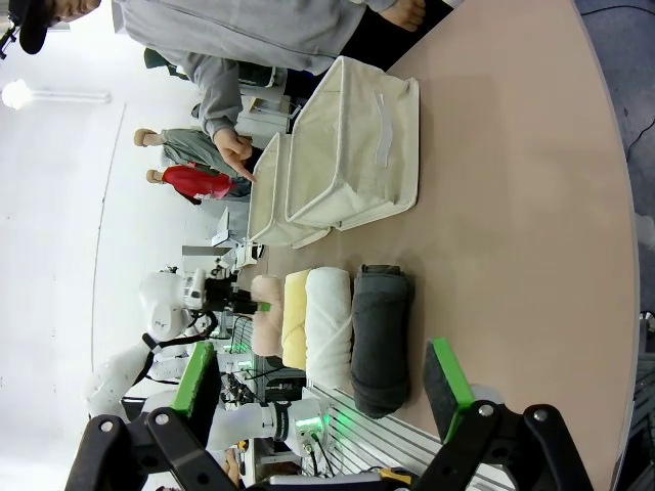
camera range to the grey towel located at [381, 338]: 47.9 cm.
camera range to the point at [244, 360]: 223.2 cm.
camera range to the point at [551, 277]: 30.7 cm.
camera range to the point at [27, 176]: 427.0 cm.
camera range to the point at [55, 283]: 435.2 cm.
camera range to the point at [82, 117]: 478.1 cm.
